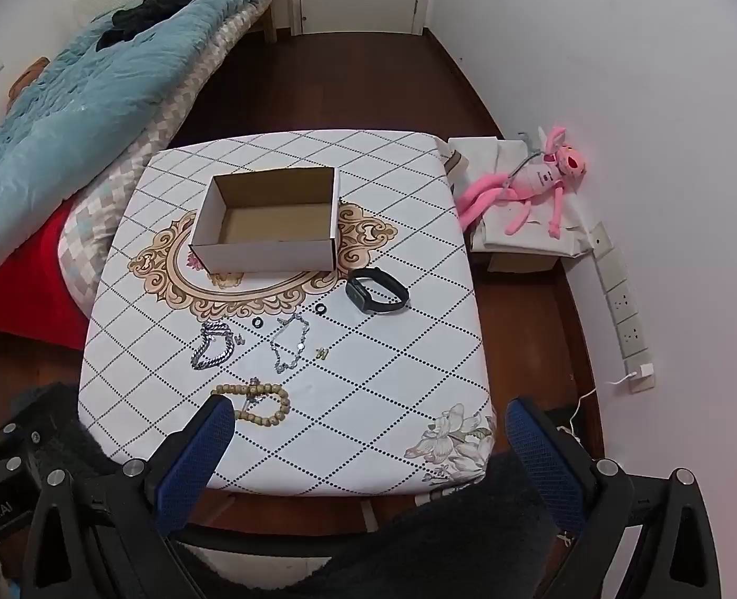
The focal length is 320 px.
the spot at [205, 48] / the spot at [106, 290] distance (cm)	86.9
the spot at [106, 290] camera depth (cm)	38.1
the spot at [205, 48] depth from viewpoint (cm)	71.0
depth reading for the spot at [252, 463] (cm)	30.9
